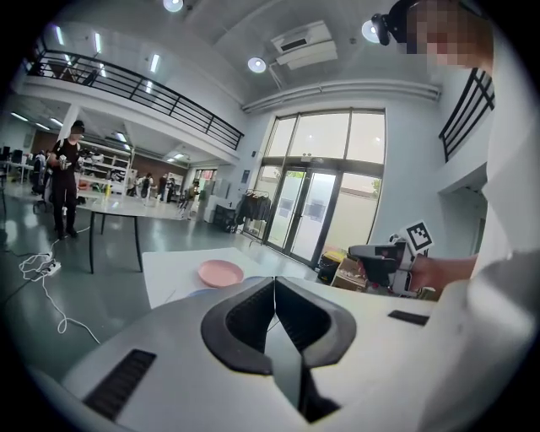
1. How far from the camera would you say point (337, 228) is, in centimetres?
~276.2 centimetres
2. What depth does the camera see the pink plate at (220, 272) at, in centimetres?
~67.5 centimetres
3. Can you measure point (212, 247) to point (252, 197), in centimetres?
~175.1 centimetres
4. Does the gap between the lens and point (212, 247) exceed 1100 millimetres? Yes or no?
Yes
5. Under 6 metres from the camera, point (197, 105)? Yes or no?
Yes
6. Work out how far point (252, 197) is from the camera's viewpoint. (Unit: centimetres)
~361.0 centimetres
